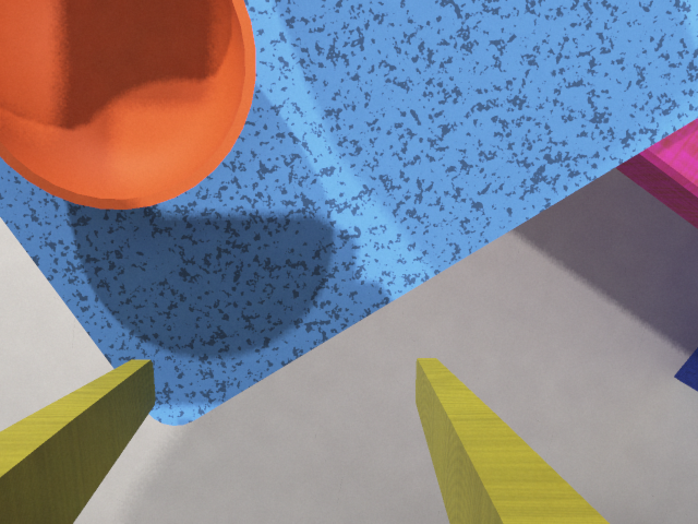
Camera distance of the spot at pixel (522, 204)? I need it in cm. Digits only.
16.1
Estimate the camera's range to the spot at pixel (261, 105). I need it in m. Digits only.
0.154
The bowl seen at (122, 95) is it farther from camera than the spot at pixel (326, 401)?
No.
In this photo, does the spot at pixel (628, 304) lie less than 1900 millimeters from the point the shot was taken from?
Yes.
